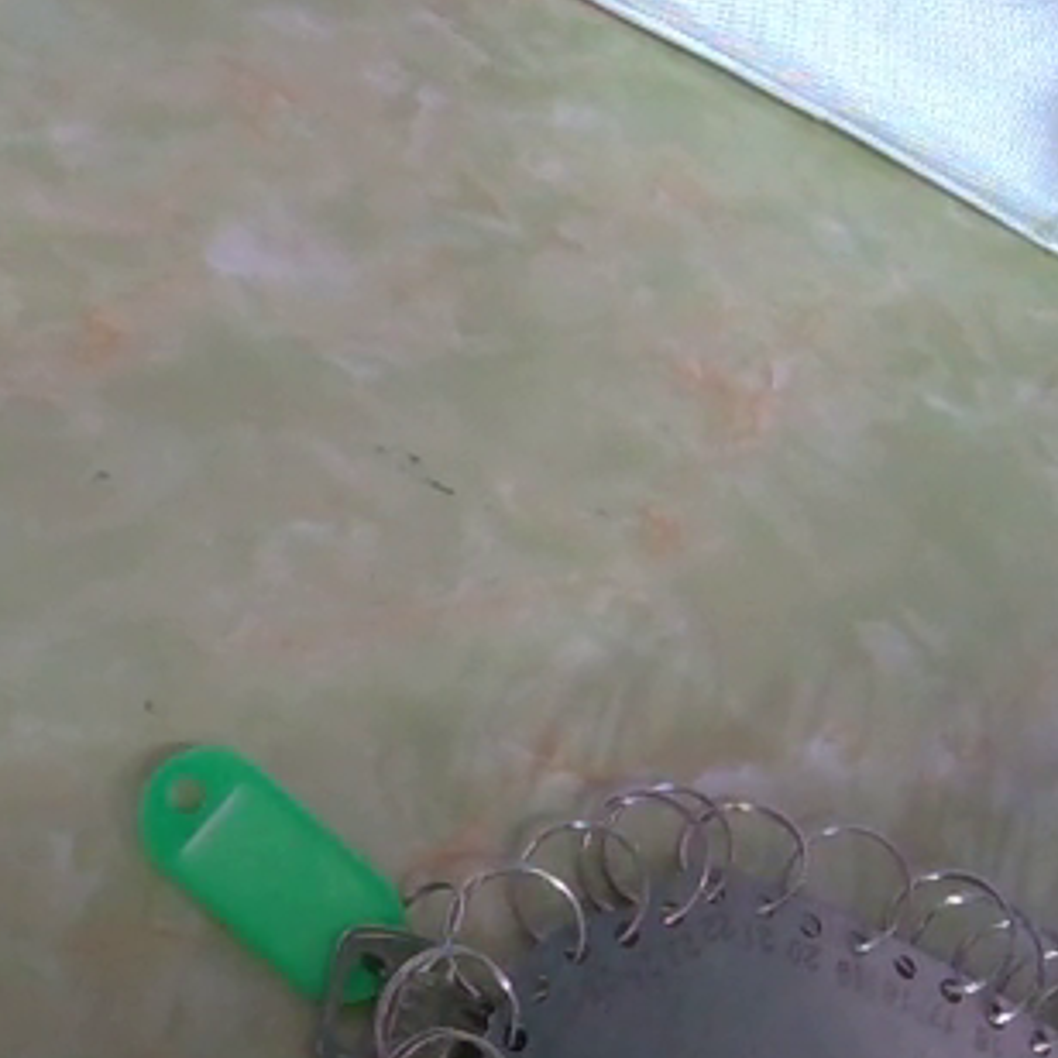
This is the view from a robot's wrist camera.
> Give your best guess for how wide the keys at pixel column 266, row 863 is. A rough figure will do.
22 mm.
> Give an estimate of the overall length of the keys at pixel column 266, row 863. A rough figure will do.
40 mm.
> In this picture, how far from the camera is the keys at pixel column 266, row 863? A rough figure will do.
211 mm.
